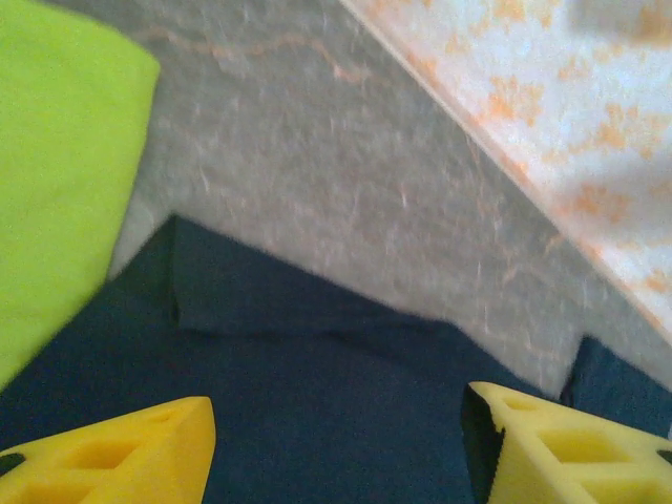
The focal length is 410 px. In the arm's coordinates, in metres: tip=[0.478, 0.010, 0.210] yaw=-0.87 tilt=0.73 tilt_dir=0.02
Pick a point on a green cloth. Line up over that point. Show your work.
Green cloth: at (78, 83)
Going straight down, the gripper lands at: (196, 336)
Offset right in the image ≈ -0.065 m
Offset up in the image ≈ 0.135 m
Image right, in the arm's axes = (cos(yaw), sin(yaw)) = (cos(-0.87), sin(-0.87)) = (0.645, -0.764)
Image up, in the arm's axes = (-sin(yaw), cos(yaw)) = (0.764, 0.645)
Move = offset right * image right + offset up * image up = -0.065 * (0.645, -0.764) + 0.135 * (0.764, 0.645) = (0.061, 0.137) m
Goal = tip + move = (0.478, 0.010) + (0.061, 0.137) = (0.539, 0.147) m
Length of the move = sqrt(0.061^2 + 0.137^2) = 0.150 m
Lined up before the move (within 0.02 m)? 0.150 >= 0.02, so no
